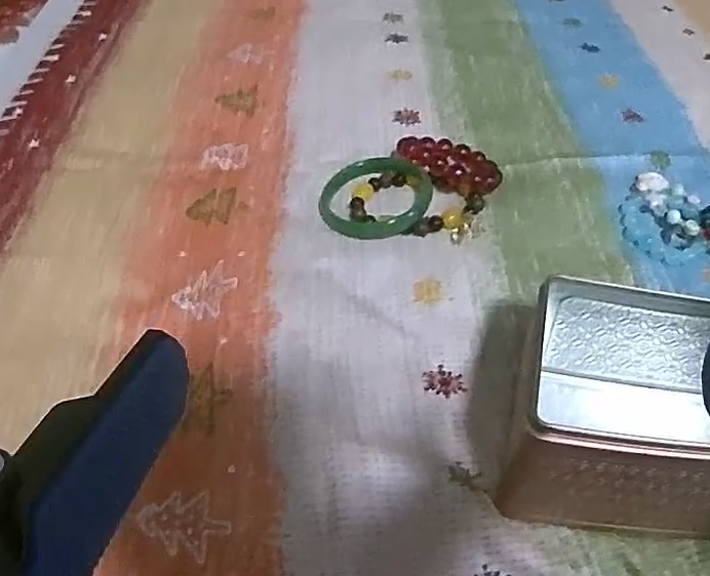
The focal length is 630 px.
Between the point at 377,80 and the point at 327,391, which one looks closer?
the point at 327,391

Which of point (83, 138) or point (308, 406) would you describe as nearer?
point (308, 406)

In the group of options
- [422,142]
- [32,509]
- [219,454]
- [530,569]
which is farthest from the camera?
[422,142]

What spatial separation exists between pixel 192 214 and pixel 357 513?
0.223m

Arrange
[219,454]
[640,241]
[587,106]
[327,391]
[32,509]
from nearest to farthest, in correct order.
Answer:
[32,509] < [219,454] < [327,391] < [640,241] < [587,106]

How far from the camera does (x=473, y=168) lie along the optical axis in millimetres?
436

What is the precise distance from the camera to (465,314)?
1.162ft

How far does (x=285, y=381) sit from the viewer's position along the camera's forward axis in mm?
319

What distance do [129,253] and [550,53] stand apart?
419 millimetres

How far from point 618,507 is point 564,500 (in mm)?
24

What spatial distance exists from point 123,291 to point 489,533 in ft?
0.781

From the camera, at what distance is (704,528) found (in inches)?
9.63

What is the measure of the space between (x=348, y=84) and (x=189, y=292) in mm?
244

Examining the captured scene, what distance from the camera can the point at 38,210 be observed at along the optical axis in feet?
1.308

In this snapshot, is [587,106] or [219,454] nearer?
[219,454]

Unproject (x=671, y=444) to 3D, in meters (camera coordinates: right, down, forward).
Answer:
(0.118, 0.065, 0.217)

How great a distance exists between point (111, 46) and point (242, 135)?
0.213m

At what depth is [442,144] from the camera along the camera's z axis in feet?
1.485

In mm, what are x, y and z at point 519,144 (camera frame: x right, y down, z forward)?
(124, -108, 456)

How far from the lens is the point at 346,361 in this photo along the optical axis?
0.330 metres

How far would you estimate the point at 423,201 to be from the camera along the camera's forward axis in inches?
16.15

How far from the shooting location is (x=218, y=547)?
257 millimetres

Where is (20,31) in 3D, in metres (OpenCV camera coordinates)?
(-0.376, -0.254, 0.576)
